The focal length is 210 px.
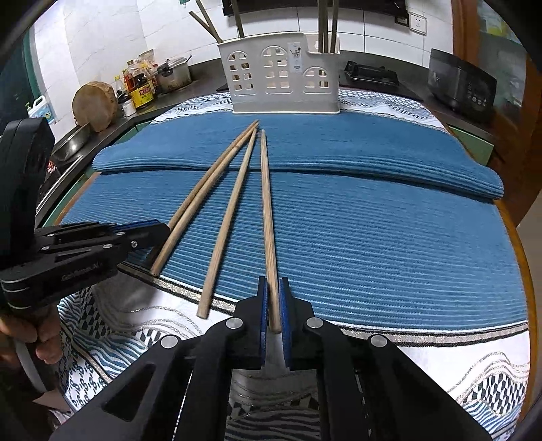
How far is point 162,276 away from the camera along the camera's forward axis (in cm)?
15.1

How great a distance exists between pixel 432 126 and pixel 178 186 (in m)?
0.431

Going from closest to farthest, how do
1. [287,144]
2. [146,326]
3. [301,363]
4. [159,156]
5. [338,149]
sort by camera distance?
[301,363] < [146,326] < [338,149] < [287,144] < [159,156]

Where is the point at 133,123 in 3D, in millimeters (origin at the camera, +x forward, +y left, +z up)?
(719, 634, 498)

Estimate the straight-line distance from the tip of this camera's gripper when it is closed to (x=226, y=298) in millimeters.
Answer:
33

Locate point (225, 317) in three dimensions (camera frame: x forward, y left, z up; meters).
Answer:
(0.126, 0.029, -0.057)

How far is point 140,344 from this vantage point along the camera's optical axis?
115mm

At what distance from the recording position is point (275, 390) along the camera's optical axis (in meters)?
0.094

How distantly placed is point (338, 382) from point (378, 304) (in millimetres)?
87

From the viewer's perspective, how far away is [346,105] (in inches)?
12.60

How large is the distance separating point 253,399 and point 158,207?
203mm

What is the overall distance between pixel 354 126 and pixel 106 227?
0.325 metres

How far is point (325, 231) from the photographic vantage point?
0.159 m

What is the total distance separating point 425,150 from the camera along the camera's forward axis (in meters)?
0.208

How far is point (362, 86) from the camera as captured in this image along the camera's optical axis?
541mm

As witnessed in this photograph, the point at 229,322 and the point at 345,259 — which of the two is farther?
the point at 345,259

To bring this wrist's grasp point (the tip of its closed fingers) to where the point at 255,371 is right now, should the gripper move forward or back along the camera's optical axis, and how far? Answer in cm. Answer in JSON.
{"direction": "back", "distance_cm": 2.7}

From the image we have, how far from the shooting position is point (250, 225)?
17.2 centimetres

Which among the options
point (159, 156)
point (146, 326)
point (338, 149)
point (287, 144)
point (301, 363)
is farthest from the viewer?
point (159, 156)

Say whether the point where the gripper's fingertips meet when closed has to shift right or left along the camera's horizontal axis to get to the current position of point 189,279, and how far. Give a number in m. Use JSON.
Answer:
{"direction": "left", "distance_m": 0.062}

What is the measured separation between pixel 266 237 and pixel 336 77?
10.90 inches

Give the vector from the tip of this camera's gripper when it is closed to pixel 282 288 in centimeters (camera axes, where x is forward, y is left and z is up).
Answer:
(-1.9, -0.5, 0.6)

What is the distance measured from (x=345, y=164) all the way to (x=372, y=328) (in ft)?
0.499

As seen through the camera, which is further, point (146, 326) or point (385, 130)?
point (385, 130)

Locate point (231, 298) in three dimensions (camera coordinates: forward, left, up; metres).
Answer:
(0.135, 0.026, -0.046)

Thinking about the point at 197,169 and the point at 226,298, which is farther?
the point at 197,169

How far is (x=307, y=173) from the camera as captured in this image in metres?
0.207
